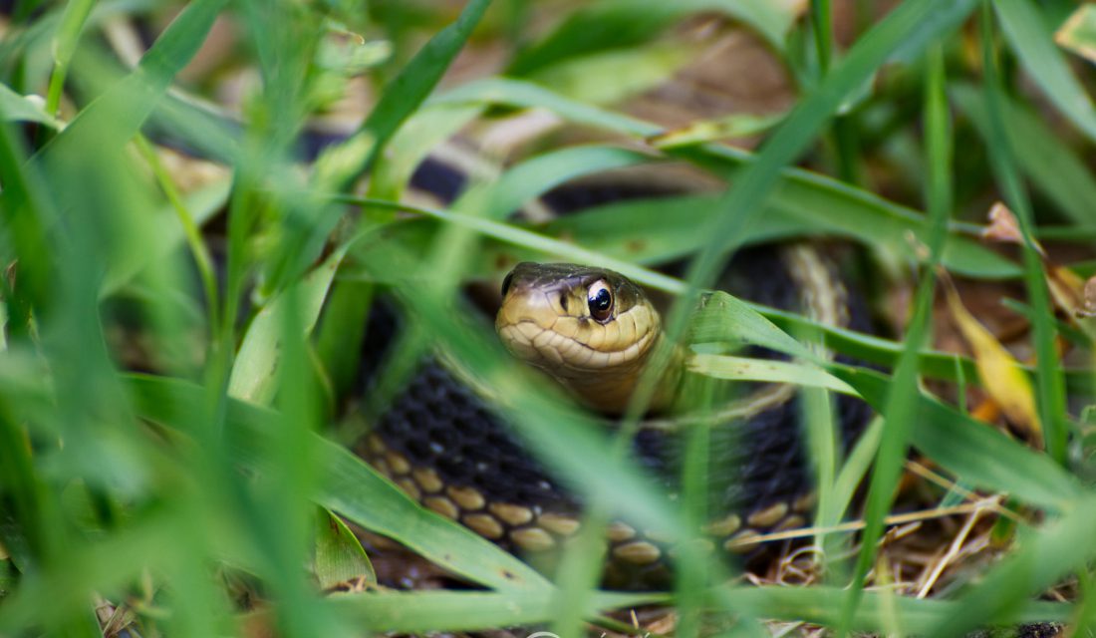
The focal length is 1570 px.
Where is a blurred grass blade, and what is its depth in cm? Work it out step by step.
Pixel: (782, 205)
Opposite edges: (440, 100), (1019, 271)
Span in the image = √((1019 − 440)² + (271 − 100)²) = 604 px
True span ≈ 6.9 cm
Depth = focal length × true span / span in the image = 1570 × 6.9 / 604 = 17.9 cm
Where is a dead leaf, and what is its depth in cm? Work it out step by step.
Pixel: (997, 369)
Opposite edges: (943, 278), (1041, 439)
Span in the image = √((1041 − 943)² + (439 − 278)²) = 188 px
True span ≈ 1.9 cm
Depth = focal length × true span / span in the image = 1570 × 1.9 / 188 = 15.9 cm
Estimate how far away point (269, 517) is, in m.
0.116
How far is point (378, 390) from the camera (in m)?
0.171
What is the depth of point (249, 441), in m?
0.137
